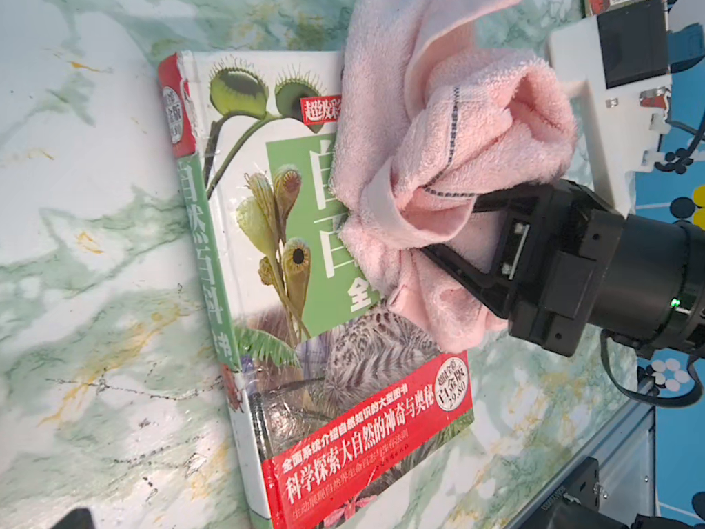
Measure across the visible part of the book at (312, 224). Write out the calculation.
Physical size ≈ 25.3 cm
Edges: (276, 52), (371, 500)
Apparent size = √((371 - 276)² + (500 - 52)²) = 458 px
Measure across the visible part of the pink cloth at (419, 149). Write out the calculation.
Physical size ≈ 11.5 cm
Edges: (336, 141), (568, 164)
Apparent size = √((568 - 336)² + (164 - 141)²) = 233 px
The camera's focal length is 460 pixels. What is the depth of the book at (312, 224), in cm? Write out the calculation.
Depth = focal length × physical size / apparent size = 460 × 25.3 / 458 = 25.4 cm
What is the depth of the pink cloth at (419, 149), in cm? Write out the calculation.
Depth = focal length × physical size / apparent size = 460 × 11.5 / 233 = 22.7 cm
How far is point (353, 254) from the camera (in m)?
0.270
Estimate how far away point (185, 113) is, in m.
0.211
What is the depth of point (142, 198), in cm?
22.1
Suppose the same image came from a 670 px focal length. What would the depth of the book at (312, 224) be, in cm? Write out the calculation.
Depth = focal length × physical size / apparent size = 670 × 25.3 / 458 = 37.0 cm
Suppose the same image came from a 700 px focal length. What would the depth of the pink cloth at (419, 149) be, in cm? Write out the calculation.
Depth = focal length × physical size / apparent size = 700 × 11.5 / 233 = 34.5 cm
